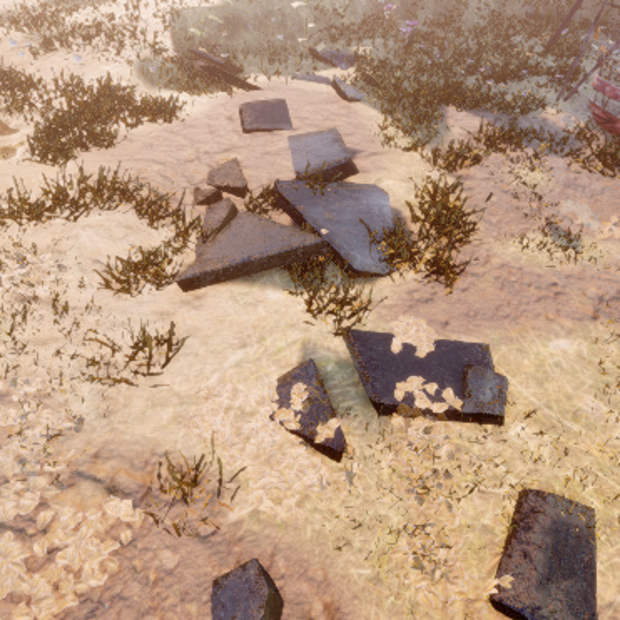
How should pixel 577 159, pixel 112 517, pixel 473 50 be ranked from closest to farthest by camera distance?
pixel 112 517
pixel 577 159
pixel 473 50

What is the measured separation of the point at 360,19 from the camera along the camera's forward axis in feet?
53.7

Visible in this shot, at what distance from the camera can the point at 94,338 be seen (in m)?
6.29

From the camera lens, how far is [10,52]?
13.2 m

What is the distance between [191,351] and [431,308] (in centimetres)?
295

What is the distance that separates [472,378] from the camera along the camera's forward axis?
567 cm

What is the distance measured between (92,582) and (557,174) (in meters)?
9.09

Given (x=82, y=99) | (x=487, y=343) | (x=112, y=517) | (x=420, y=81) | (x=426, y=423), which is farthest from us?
(x=420, y=81)

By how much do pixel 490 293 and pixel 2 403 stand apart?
18.4 ft

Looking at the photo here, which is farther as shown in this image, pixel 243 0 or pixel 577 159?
pixel 243 0

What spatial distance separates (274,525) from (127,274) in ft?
12.9

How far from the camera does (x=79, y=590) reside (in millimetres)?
4431

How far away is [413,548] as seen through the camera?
4.58 meters

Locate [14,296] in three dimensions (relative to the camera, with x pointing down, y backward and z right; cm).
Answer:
(-20, -655, -347)

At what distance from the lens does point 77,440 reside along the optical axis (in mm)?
5369

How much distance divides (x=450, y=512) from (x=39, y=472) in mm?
3666

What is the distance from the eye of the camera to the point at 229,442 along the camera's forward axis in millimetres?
5323

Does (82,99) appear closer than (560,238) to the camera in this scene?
No

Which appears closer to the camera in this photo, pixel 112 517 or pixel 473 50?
pixel 112 517

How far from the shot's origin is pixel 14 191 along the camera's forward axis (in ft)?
27.1

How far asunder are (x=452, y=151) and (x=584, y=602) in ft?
23.9

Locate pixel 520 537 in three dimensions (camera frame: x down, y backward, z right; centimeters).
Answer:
(184, -448, 174)

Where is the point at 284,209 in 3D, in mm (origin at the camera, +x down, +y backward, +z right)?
(-1550, -8026, -358)
